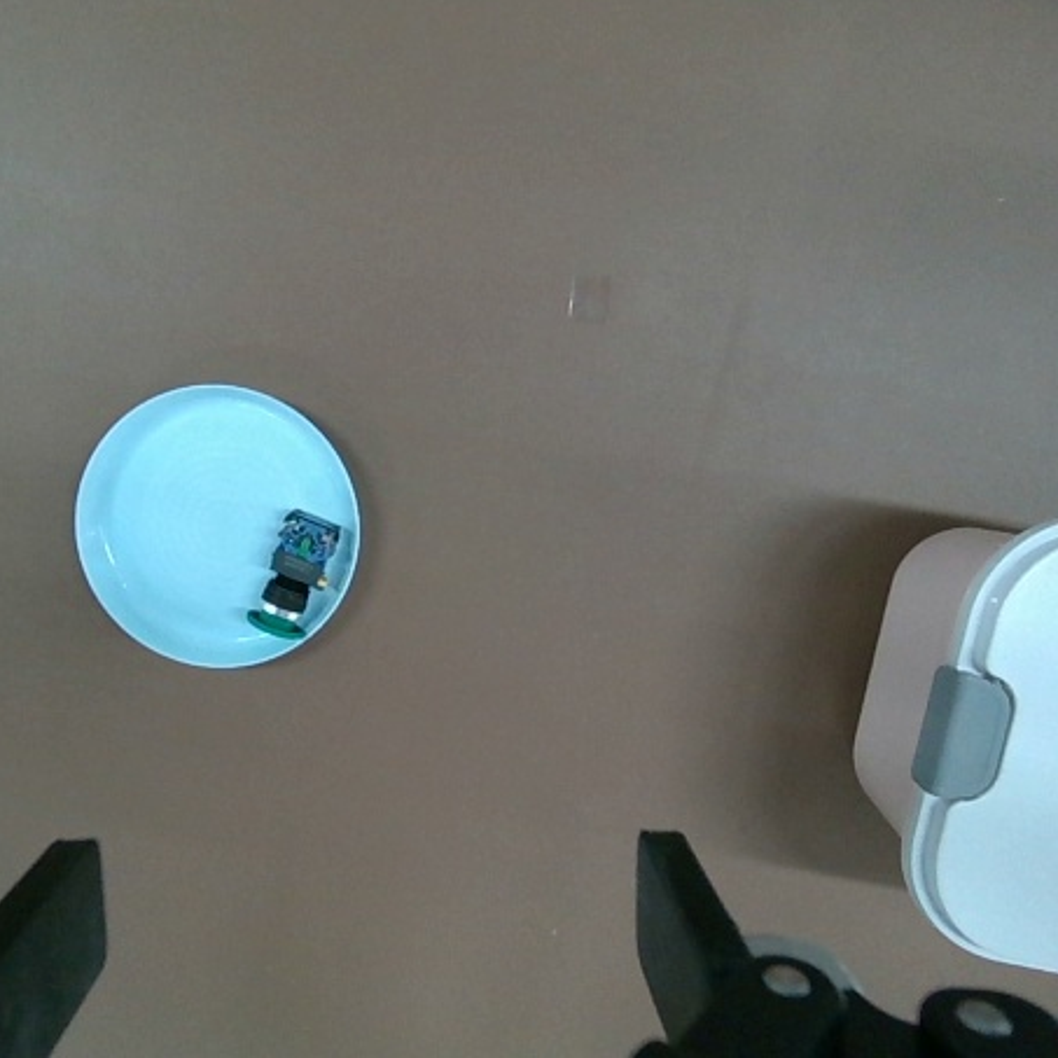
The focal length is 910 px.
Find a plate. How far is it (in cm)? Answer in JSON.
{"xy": [181, 512], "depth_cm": 59.8}
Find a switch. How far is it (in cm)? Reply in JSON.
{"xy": [300, 566], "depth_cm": 57.3}
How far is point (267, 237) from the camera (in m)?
0.577
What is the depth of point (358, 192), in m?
0.572
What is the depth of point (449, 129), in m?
0.566
